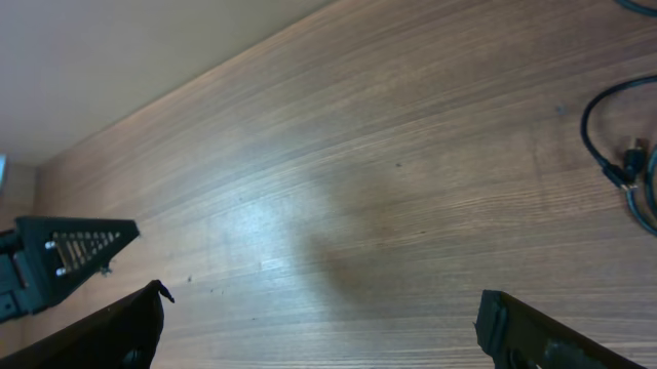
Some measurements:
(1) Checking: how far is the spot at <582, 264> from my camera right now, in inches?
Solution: About 12.6 in from the camera.
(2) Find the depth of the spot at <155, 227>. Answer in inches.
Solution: It's roughly 24.6 in from the lens.
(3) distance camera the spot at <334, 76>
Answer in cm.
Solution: Looks like 49.4 cm.
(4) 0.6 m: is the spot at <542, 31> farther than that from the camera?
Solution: no
